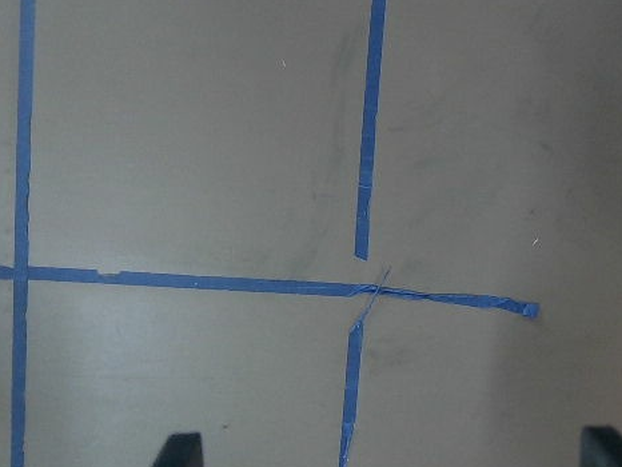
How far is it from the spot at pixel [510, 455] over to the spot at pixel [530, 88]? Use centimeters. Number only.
27.7

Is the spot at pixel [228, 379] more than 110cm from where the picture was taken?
No

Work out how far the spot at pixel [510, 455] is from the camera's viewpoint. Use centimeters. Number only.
47.1

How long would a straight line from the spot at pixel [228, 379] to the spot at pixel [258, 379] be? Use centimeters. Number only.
2.2

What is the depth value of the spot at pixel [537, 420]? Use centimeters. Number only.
46.8

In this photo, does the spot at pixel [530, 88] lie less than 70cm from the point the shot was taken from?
Yes

